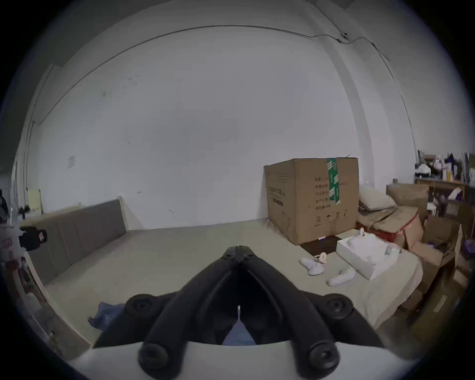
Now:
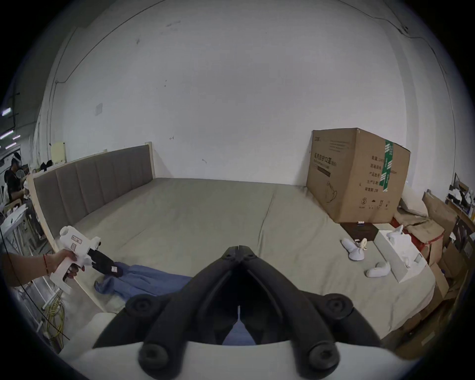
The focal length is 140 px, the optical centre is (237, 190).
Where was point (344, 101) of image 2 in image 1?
[289, 129]
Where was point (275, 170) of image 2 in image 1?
[237, 208]
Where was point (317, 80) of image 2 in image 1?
[262, 117]
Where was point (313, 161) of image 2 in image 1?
[269, 194]
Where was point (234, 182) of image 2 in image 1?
[201, 226]
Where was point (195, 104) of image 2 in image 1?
[156, 158]
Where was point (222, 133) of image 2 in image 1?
[183, 183]
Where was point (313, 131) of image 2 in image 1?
[264, 167]
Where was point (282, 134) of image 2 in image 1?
[236, 175]
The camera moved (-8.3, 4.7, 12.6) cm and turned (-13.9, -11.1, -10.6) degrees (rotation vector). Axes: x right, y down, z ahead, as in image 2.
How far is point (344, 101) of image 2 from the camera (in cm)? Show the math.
Same point in image 1: (289, 129)
Lens distortion: too large to triangulate
Depth ≈ 84.4 cm
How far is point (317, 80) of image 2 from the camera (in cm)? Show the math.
Same point in image 1: (262, 117)
Lens distortion: too large to triangulate
Depth ≈ 83.2 cm
